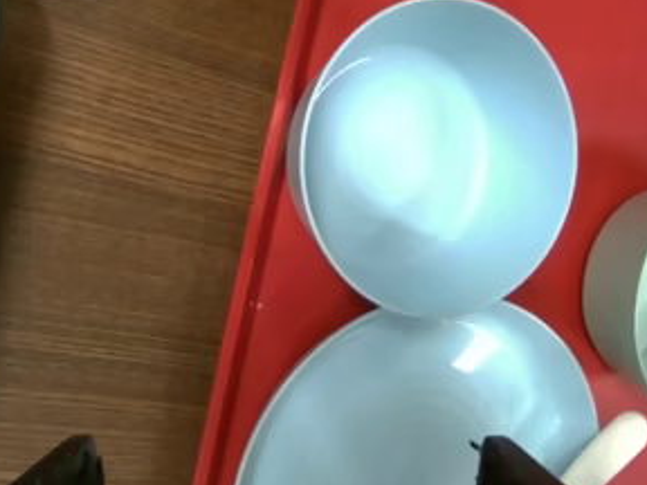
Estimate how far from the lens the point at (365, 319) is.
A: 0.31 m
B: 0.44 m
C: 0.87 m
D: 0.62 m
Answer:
A
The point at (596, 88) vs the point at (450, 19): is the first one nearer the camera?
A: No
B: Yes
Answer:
A
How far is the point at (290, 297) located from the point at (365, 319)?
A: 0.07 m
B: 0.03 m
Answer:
B
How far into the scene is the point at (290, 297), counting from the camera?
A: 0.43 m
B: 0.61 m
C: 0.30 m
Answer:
C
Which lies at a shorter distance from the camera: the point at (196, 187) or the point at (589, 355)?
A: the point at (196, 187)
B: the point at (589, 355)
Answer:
A
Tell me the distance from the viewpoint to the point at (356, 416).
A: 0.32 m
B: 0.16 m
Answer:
A
